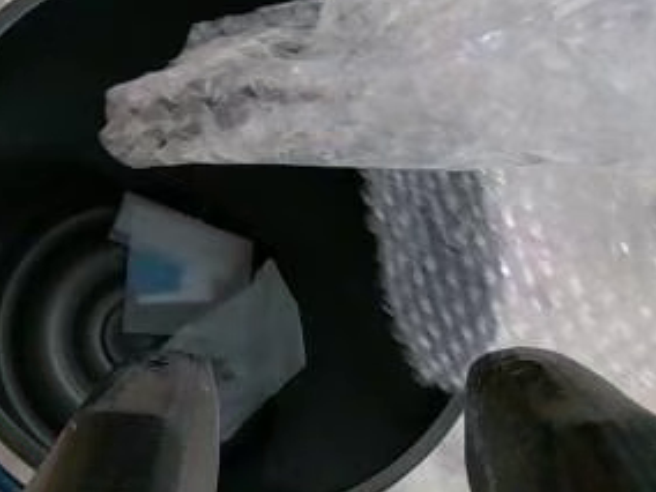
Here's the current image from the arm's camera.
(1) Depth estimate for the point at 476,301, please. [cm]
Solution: Around 45.2 centimeters.
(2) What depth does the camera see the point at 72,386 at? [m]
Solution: Around 0.662 meters.
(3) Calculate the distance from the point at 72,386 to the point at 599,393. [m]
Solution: Around 0.622 meters.
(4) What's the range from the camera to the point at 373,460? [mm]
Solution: Around 440 millimeters.
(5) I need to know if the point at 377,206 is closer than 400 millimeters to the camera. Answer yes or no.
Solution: No.
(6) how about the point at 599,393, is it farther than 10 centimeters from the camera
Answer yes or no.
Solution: No.
